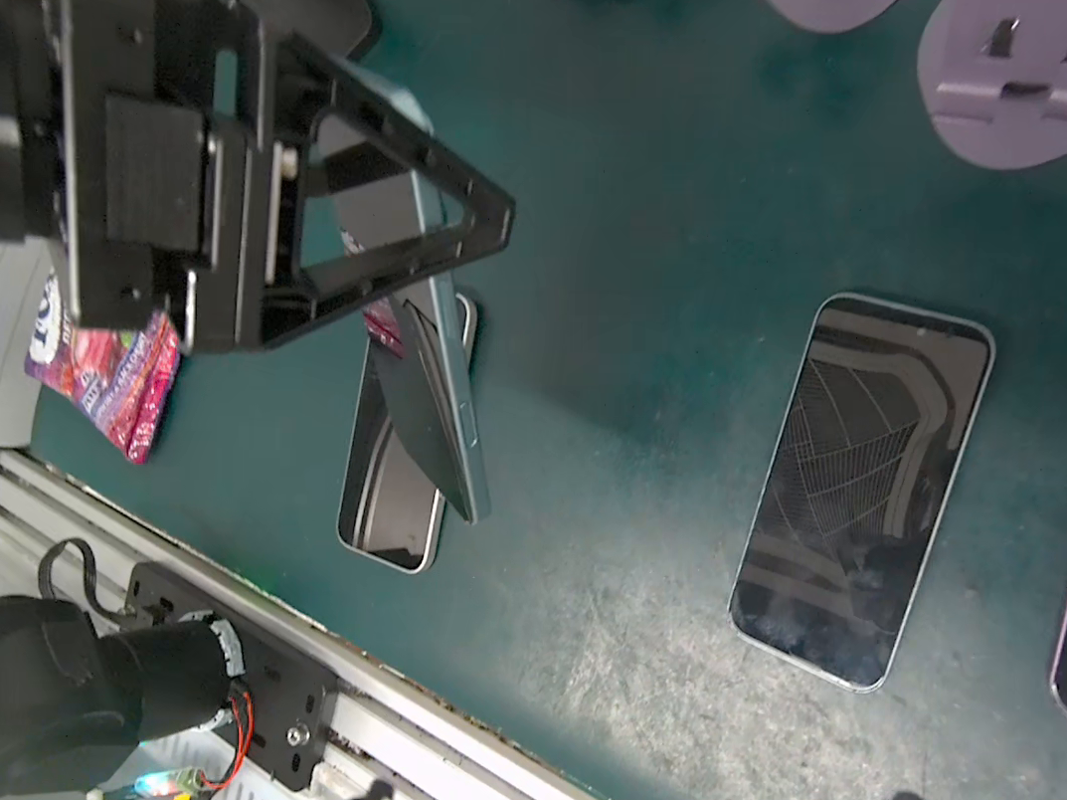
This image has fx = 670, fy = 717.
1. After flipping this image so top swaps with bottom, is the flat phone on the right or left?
Right.
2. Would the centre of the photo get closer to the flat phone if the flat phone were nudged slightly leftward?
Yes.
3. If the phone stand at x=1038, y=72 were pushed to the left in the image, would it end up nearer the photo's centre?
Yes.
